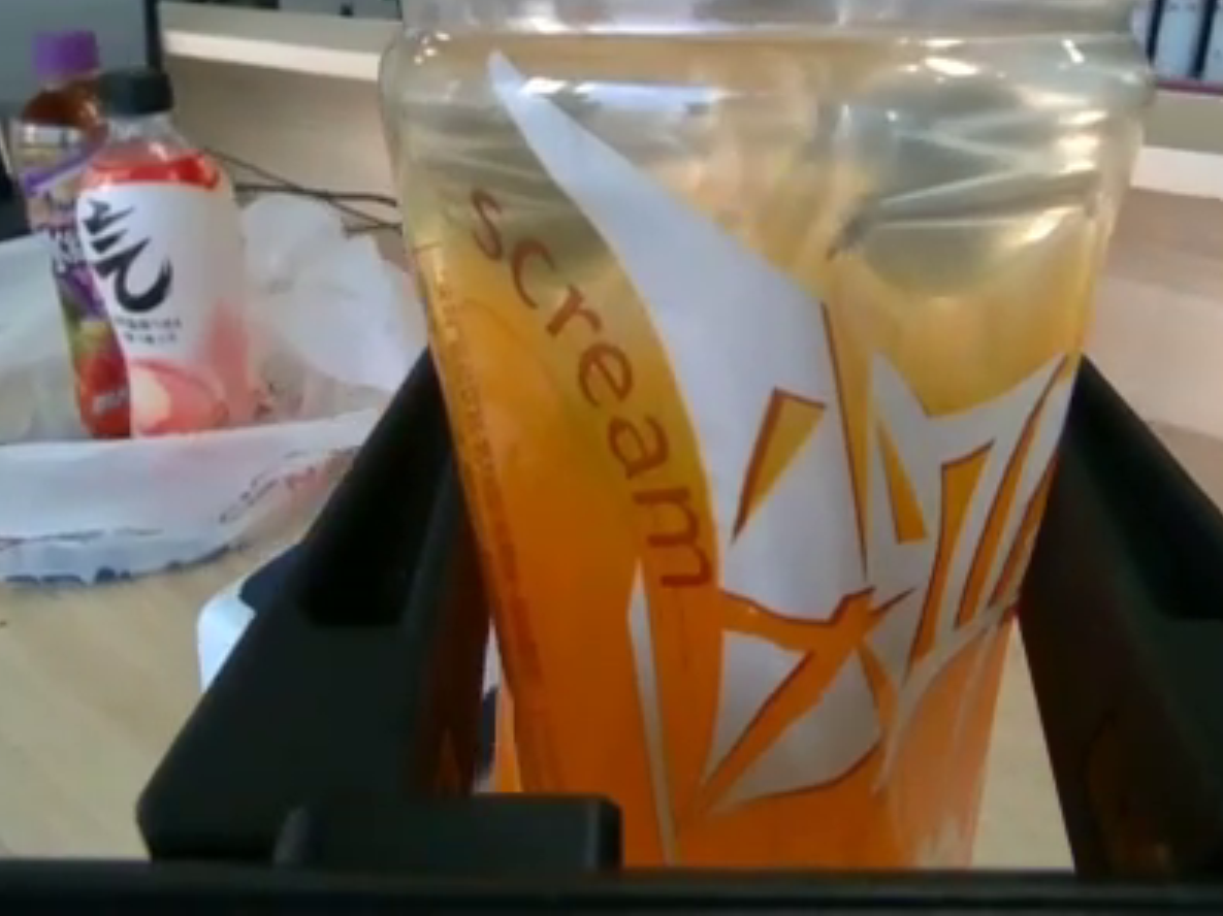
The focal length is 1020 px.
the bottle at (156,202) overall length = 6.4 inches
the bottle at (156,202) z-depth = 16.9 inches
